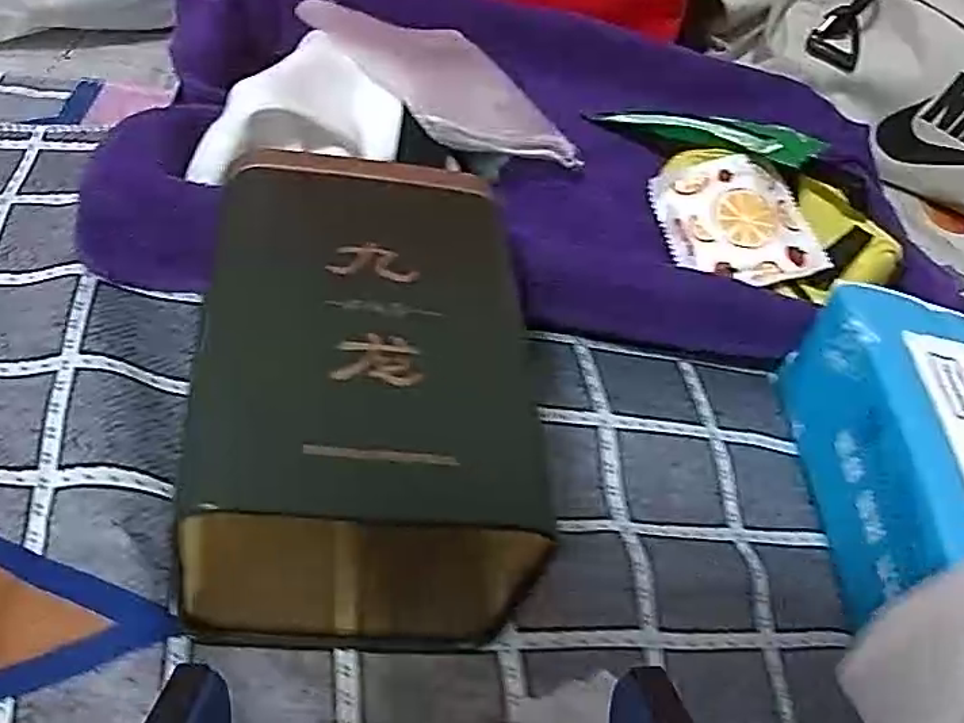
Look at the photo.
Moving the dark green tin at 359,398 over to the grey Nike bag at 934,102 requires a horizontal shift in the frame to the right.
The side of the image the white glove must move toward to reach the grey Nike bag at 934,102 is the right.
In image terms, the vertical direction the dark green tin at 359,398 must move to reach the grey Nike bag at 934,102 is up.
toward the grey Nike bag at 934,102, the camera-relative depth direction for the white glove: farther
Pushing the dark green tin at 359,398 to the grey Nike bag at 934,102 moves it, in depth from the camera, farther
the on-screen vertical direction for getting the white glove to the dark green tin at 359,398 is down
